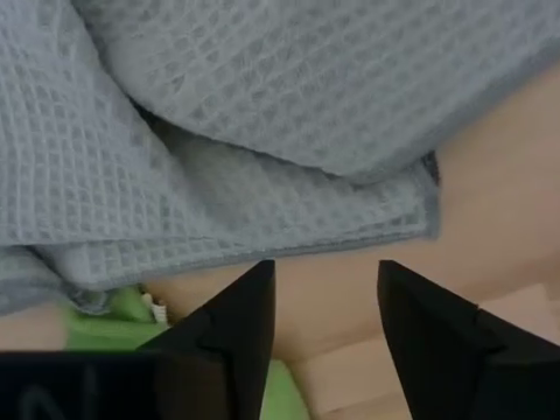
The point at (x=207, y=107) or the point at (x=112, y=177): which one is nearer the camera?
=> point at (x=207, y=107)
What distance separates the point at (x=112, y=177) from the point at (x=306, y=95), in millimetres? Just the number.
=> 86
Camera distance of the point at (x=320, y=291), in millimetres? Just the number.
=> 198
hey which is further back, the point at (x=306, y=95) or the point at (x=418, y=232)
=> point at (x=418, y=232)
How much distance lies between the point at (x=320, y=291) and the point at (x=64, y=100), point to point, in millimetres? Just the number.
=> 142
